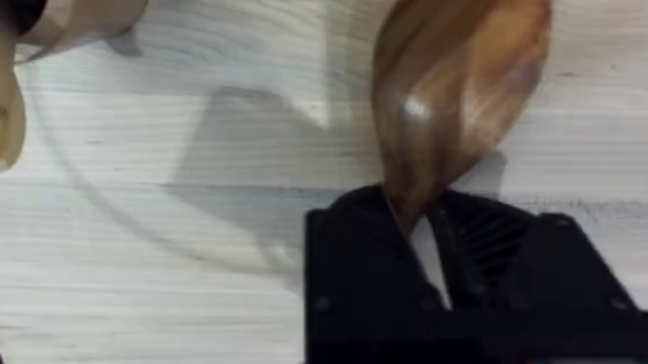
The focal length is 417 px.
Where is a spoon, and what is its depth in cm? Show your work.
Position in the image: (466, 66)
Endpoints: (377, 40), (514, 122)
Span in the image = sqrt((514 - 377)^2 + (122 - 40)^2) = 160 px
Real span: about 6.4 cm
Distance = focal length * real span / span in the image = 417 * 6.4 / 160 = 16.7 cm
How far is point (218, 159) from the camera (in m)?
0.204
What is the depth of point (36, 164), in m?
0.208
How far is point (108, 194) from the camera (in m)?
0.214
